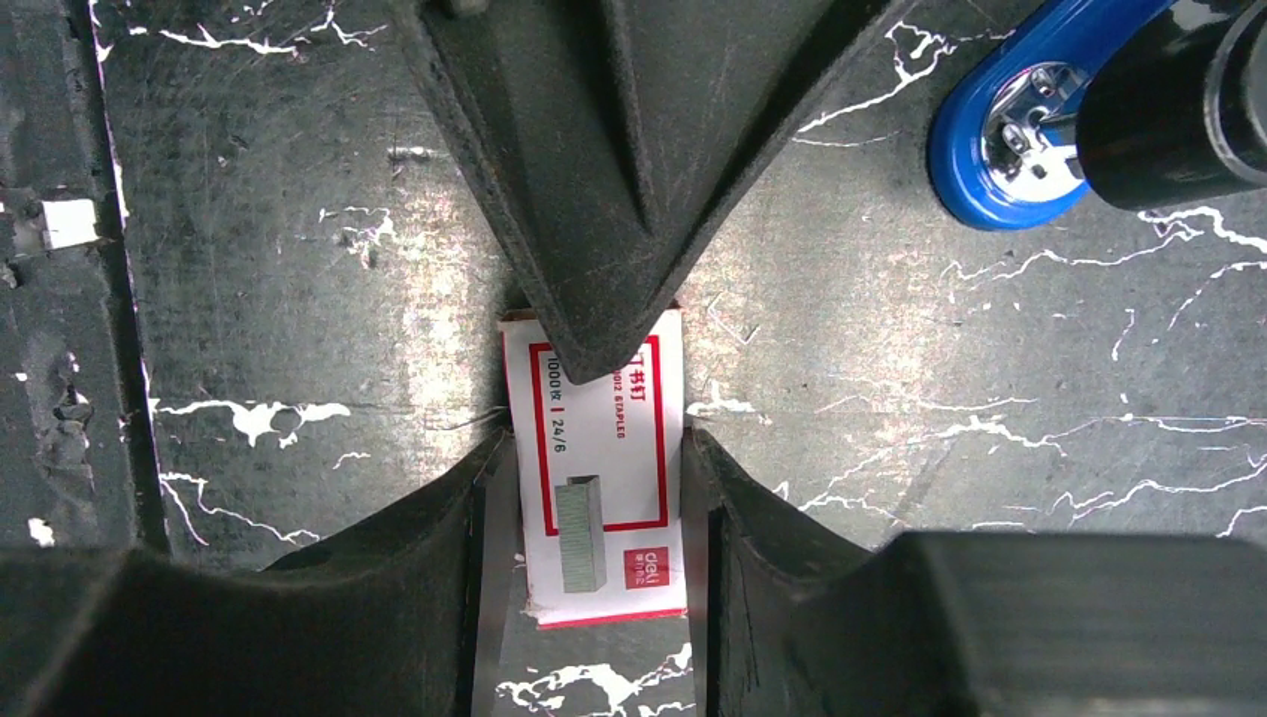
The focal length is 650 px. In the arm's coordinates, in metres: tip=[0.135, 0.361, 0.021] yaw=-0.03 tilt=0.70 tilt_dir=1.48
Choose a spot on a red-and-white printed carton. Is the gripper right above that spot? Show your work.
Red-and-white printed carton: at (595, 429)
Going straight down, the gripper lands at: (600, 441)
Offset right in the picture ≈ -0.001 m
Offset up in the picture ≈ 0.006 m
Picture right, in the arm's axes = (cos(yaw), sin(yaw)) = (cos(-0.03), sin(-0.03)) = (1.000, -0.030)
Picture up, in the arm's axes = (-sin(yaw), cos(yaw)) = (0.030, 1.000)
Move = offset right · picture right + offset up · picture up = -0.001 · (1.000, -0.030) + 0.006 · (0.030, 1.000) = (-0.001, 0.006) m
New position = tip + move = (0.135, 0.361) + (-0.001, 0.006) = (0.134, 0.367) m
Length of the move = √((-0.001)² + 0.006²) = 0.006 m
Lined up (within 0.02 m)? 0.006 < 0.02, so yes
